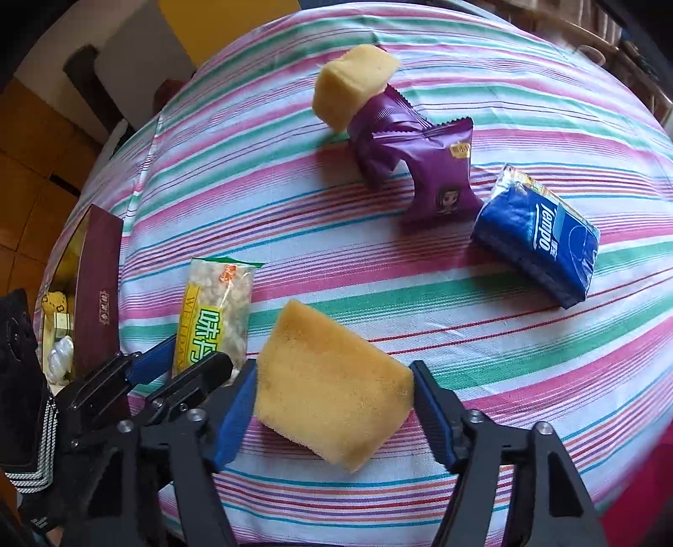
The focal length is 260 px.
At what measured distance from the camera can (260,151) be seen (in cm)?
19.5

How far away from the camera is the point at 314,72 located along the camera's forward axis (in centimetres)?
21.3

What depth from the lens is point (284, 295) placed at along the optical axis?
152 mm

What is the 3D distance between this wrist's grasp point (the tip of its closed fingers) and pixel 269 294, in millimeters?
60

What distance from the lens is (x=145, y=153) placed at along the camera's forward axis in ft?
0.911

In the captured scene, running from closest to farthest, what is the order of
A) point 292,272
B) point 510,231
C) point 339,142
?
point 510,231 < point 292,272 < point 339,142

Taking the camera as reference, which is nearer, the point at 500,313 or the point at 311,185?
the point at 500,313

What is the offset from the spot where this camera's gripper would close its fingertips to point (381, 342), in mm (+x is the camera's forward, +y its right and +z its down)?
(1, 23, -11)

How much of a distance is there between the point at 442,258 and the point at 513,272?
0.143 feet

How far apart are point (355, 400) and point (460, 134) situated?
0.460ft

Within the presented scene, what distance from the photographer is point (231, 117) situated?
0.746 feet

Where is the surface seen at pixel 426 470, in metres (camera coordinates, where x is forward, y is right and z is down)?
(0.104, 0.047, 0.090)

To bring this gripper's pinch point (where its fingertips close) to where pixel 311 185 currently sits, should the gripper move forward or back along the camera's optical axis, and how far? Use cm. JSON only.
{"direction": "forward", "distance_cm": 4.1}

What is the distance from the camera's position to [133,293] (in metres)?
0.192

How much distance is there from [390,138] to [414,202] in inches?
1.44

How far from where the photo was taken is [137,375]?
0.125 metres

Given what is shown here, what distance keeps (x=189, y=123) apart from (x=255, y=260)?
0.272 meters

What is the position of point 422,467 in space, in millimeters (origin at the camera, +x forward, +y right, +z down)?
(105, 45, 88)

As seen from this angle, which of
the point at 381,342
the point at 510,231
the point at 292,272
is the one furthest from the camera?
the point at 292,272

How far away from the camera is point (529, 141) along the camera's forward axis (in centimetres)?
13.5

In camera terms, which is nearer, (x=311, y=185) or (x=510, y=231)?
(x=510, y=231)

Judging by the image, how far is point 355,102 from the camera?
0.127 m

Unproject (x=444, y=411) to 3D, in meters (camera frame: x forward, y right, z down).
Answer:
(0.077, 0.038, 0.040)

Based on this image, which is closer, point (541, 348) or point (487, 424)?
point (487, 424)

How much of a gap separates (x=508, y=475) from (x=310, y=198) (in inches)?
8.26

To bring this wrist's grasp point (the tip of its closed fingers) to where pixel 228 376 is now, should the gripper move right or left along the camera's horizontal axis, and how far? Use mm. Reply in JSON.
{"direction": "left", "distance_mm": 60}

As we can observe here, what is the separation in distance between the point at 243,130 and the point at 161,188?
0.371 feet
